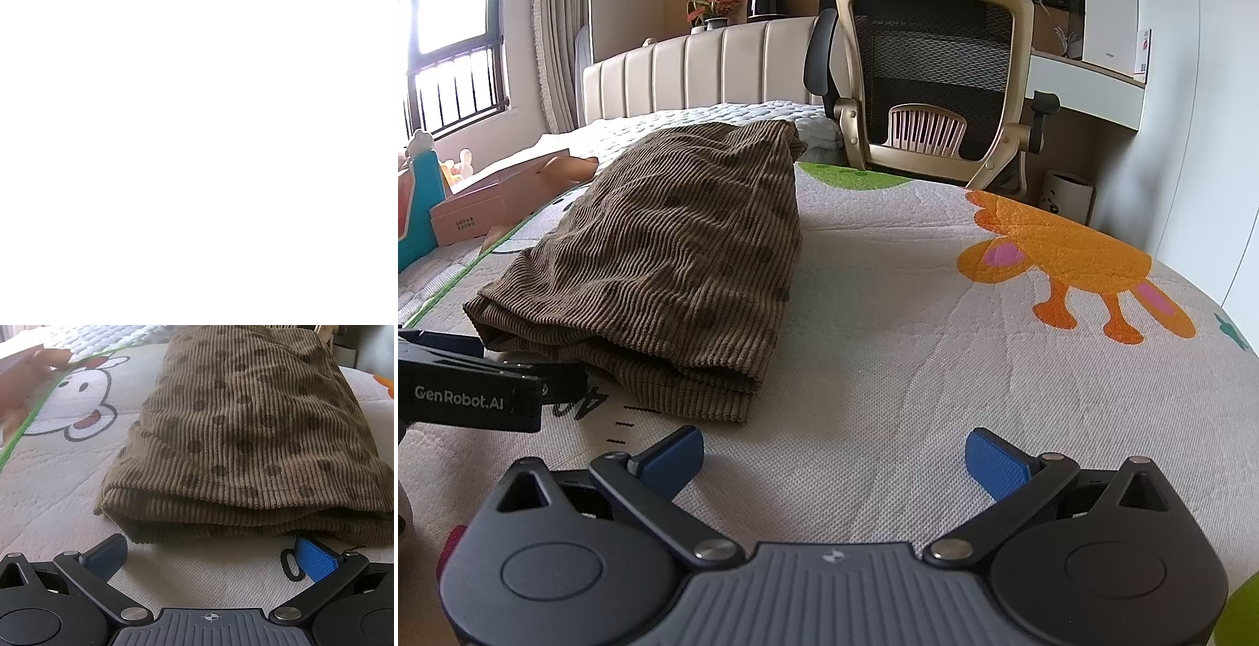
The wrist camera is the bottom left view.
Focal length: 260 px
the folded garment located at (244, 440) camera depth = 0.142 metres
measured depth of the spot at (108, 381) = 0.323 metres
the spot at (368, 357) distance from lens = 1.156 metres
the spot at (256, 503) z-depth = 0.124 metres
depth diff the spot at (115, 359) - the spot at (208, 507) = 0.252 metres
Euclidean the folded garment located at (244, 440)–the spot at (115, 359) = 0.345 metres
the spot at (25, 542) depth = 0.151 metres
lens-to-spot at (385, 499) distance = 0.131 metres
